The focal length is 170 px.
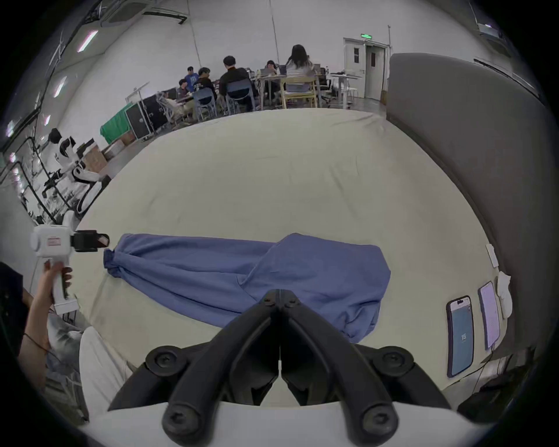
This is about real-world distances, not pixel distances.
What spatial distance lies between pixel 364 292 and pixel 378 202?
246 mm

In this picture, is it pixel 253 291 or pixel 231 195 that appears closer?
pixel 253 291

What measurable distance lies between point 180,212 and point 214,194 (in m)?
0.11

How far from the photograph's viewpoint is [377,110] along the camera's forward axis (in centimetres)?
303.3

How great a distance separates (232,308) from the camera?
21.3 centimetres

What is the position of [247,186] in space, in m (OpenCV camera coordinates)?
(-0.091, -0.108, 0.458)

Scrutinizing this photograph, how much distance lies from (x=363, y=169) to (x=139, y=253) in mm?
679

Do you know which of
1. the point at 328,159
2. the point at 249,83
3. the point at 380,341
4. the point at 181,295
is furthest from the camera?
the point at 249,83

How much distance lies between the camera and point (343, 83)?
1.95m

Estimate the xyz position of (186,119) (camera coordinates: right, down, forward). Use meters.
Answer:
(-2.349, -2.647, 3.228)

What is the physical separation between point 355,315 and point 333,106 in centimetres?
406.8

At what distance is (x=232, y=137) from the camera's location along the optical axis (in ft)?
2.43

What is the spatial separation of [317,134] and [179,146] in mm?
796

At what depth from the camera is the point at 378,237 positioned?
0.30 meters

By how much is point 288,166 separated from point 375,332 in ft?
1.59

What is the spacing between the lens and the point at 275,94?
3.27 m

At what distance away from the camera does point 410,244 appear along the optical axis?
28.1 centimetres

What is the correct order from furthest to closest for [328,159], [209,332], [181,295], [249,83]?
[249,83], [328,159], [181,295], [209,332]

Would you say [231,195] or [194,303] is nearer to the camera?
[194,303]

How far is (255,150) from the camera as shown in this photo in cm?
60.5

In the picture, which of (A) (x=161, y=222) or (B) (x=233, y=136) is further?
(B) (x=233, y=136)

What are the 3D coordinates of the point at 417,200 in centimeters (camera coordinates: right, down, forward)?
(38.5, -6.6, 35.5)

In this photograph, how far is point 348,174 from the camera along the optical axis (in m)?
0.45
